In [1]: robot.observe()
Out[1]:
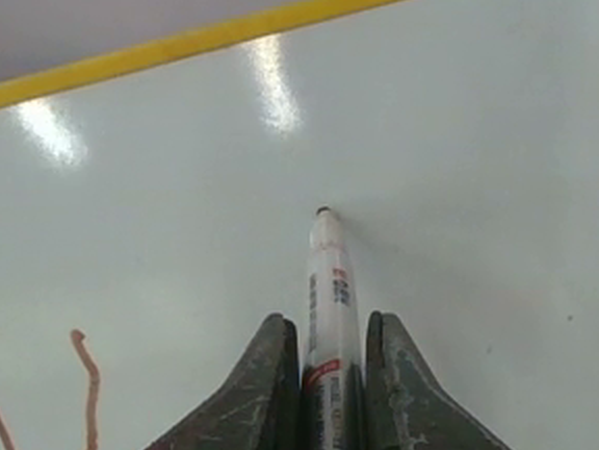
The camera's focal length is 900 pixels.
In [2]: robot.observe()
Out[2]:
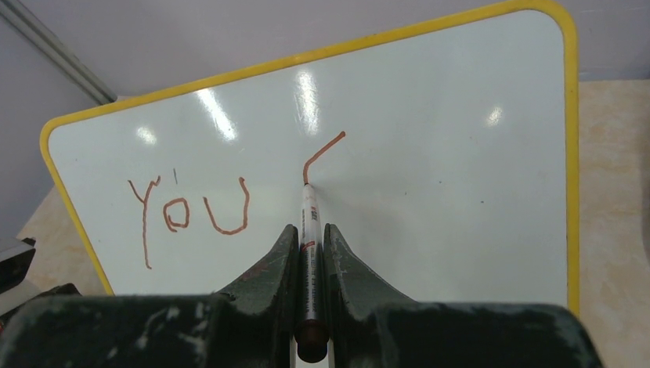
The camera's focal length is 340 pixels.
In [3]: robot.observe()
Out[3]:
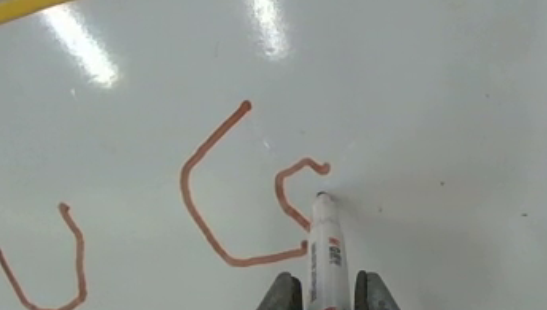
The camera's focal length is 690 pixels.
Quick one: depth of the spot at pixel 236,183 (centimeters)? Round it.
22 centimetres

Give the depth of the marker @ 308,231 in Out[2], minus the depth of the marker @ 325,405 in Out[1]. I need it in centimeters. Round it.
2 centimetres

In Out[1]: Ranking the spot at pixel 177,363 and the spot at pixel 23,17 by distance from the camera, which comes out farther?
The spot at pixel 23,17

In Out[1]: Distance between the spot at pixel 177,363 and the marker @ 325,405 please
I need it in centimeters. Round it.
13 centimetres

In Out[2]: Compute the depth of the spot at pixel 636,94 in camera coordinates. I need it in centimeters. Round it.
40 centimetres

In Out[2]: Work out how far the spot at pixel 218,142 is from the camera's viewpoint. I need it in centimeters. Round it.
22 centimetres

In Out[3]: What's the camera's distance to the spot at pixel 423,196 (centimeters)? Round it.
21 centimetres

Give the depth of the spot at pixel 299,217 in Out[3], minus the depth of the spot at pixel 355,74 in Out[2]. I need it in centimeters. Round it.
4 centimetres

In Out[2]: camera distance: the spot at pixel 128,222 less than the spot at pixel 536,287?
No

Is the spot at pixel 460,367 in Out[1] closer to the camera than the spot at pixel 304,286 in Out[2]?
No

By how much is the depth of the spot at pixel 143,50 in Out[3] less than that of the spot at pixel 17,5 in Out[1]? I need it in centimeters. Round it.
38 centimetres

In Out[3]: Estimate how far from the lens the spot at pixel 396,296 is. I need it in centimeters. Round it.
22 centimetres

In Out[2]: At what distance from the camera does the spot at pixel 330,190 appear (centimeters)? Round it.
21 centimetres

